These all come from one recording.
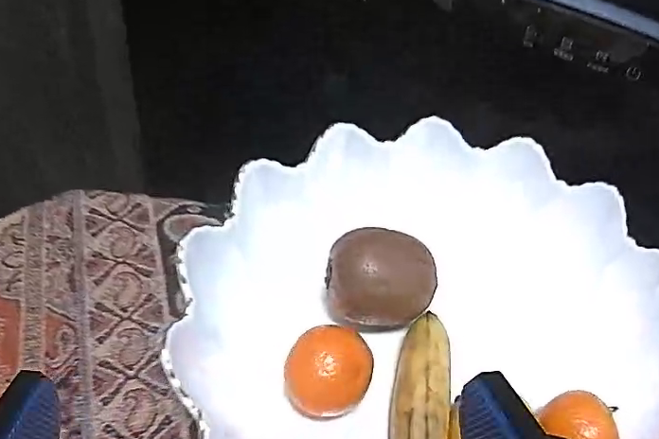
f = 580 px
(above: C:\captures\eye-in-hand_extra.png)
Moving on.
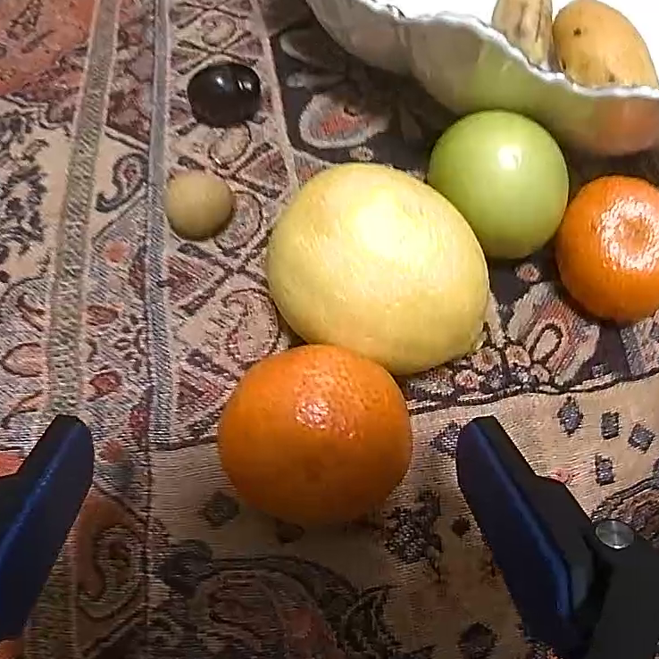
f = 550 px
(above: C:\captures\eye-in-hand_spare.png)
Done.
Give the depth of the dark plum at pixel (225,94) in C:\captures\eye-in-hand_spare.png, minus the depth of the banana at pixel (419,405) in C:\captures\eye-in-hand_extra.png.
-56 millimetres
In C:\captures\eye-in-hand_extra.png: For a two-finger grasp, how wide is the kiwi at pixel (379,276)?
62 millimetres
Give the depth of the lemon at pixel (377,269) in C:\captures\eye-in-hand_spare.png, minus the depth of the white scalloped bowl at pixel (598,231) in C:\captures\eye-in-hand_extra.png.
-187 millimetres
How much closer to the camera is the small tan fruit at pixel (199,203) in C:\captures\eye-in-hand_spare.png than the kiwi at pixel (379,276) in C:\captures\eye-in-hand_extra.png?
119 millimetres
